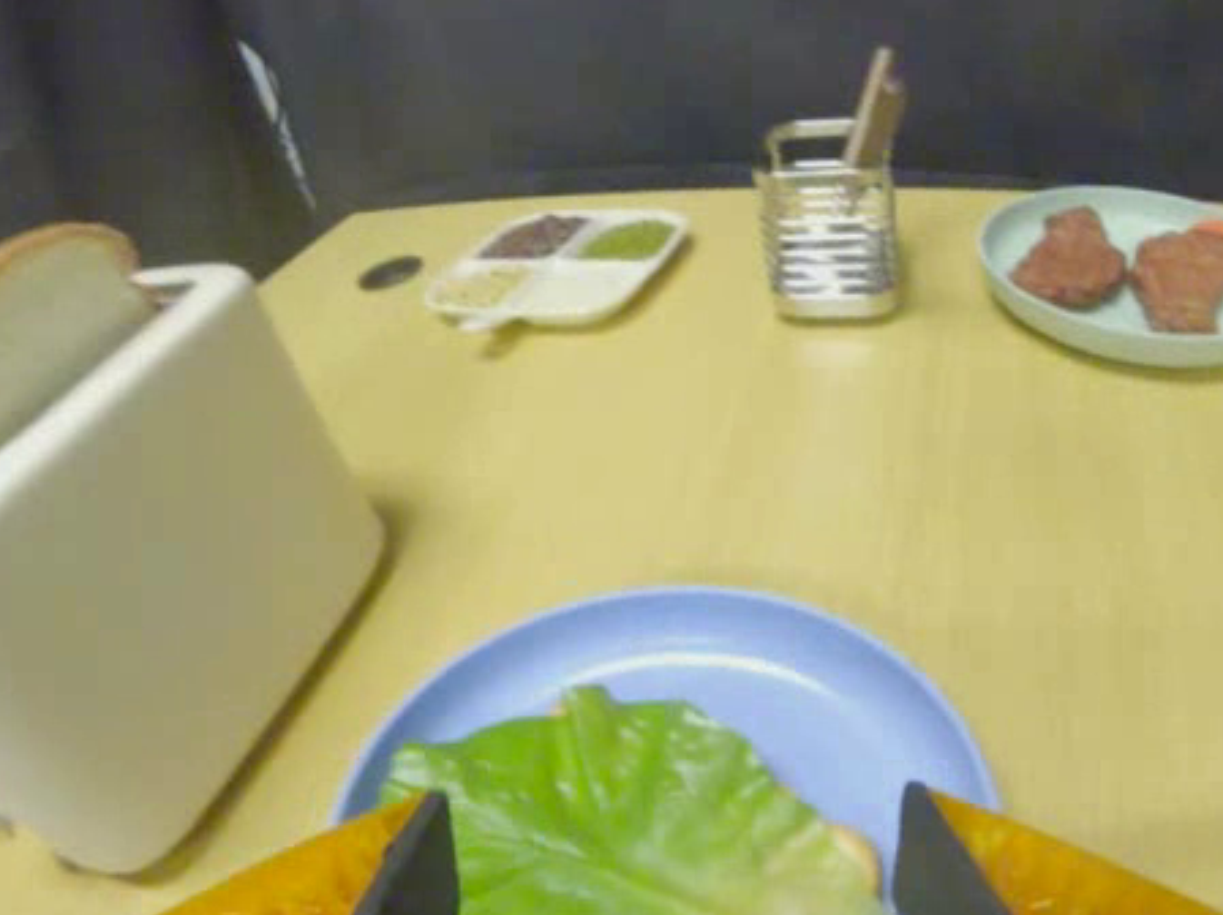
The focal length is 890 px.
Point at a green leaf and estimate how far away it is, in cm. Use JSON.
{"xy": [638, 856], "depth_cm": 24.1}
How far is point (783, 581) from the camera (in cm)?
36.7
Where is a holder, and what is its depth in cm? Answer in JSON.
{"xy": [832, 221], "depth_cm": 49.0}
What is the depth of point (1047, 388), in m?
0.444
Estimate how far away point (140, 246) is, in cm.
70.1
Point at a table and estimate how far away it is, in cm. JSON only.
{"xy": [1101, 543], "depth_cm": 35.0}
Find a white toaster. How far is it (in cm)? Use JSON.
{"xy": [93, 567], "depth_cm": 24.0}
